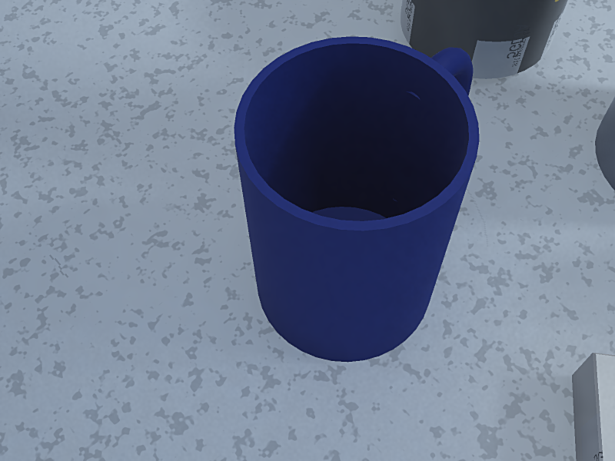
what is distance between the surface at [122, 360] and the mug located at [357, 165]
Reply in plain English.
About 11.9 cm apart.
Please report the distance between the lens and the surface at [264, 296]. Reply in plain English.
About 27.5 cm from the camera.
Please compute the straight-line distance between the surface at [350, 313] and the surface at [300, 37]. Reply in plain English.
Around 18.0 cm.
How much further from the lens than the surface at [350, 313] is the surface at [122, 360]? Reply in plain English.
About 4.1 cm.
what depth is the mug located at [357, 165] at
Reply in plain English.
About 28.7 cm.
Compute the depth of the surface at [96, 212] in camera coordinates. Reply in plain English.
Around 31.8 cm.
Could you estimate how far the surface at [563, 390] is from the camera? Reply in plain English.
It's roughly 27.6 cm from the lens.
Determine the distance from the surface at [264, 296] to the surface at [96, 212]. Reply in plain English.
About 9.3 cm.
